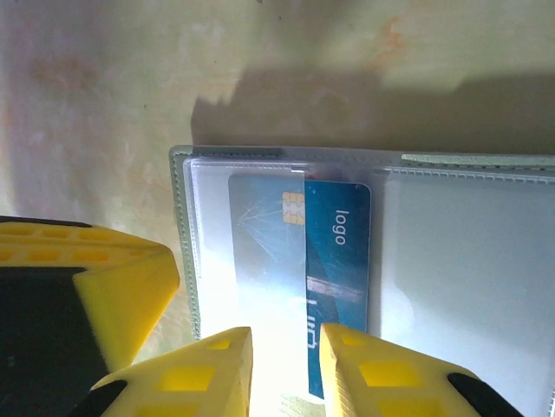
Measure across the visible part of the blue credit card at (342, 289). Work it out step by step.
Physical span ≈ 2.2 cm
Edge pixels: (306, 289), (368, 289)
Span in pixels = 368 − 306 = 62 px
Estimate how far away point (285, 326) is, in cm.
13.0
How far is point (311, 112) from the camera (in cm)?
11.5
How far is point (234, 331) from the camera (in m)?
0.086
